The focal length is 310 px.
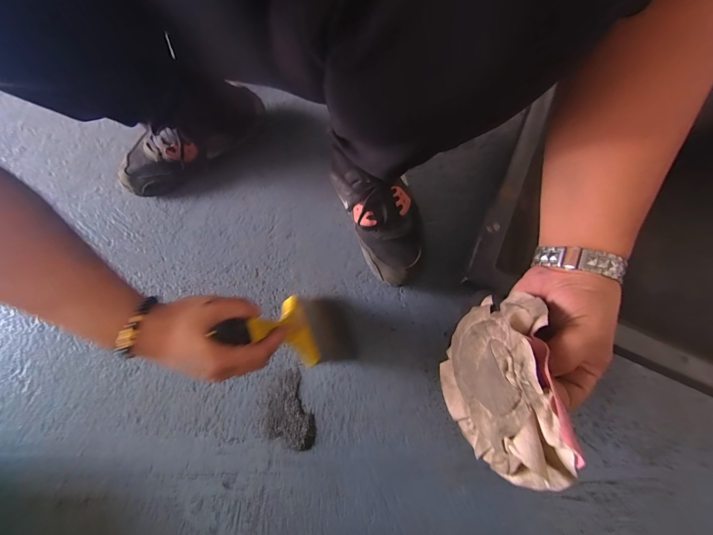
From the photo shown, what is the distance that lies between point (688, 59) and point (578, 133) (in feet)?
0.235

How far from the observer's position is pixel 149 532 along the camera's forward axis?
39.4 cm

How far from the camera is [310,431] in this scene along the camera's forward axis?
1.419 feet

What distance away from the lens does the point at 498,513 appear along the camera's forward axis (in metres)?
0.410

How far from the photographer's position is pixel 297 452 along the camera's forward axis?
42.4 cm

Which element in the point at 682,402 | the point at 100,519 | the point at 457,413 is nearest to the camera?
the point at 457,413

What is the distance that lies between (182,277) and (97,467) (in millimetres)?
276

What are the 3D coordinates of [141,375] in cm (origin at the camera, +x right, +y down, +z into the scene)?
(-31.6, 15.9, 45.6)

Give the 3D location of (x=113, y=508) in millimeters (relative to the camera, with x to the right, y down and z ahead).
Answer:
(-316, 312, 403)

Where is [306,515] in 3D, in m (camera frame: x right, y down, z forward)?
(-0.064, 0.320, 0.402)

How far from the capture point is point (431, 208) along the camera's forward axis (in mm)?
571

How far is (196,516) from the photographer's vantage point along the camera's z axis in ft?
1.318

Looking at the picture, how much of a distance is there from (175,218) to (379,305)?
0.388 meters

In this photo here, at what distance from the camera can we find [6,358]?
46.0cm

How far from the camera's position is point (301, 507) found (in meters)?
0.405

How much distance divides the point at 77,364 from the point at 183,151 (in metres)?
0.362

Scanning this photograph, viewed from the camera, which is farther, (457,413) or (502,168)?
(502,168)

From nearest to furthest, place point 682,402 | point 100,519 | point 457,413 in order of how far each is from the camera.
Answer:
point 457,413 → point 100,519 → point 682,402

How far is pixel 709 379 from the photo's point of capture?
0.335 metres

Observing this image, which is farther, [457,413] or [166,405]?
[166,405]

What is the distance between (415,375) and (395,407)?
0.054 meters

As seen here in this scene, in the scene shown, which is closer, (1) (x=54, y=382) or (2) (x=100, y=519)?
(2) (x=100, y=519)

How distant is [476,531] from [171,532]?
39.2 cm
